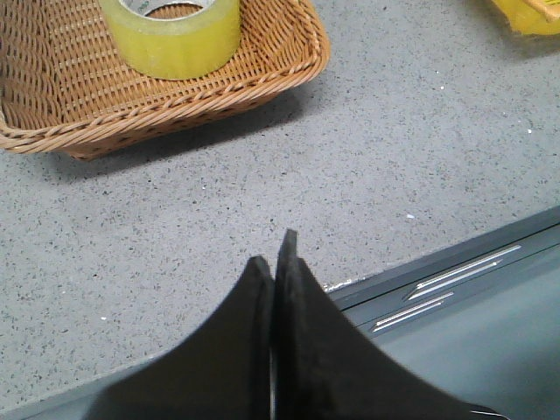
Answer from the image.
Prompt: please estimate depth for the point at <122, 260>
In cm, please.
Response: From the lens, the point at <122, 260> is about 30.5 centimetres away.

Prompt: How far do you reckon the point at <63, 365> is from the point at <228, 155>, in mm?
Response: Taking depth into account, the point at <63, 365> and the point at <228, 155> are 184 millimetres apart.

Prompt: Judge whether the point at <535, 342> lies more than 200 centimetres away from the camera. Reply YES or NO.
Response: NO

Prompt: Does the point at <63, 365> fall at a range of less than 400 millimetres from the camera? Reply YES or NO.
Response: YES

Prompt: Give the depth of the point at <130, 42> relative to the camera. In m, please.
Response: From where the picture was taken, the point at <130, 42> is about 0.336 metres away.

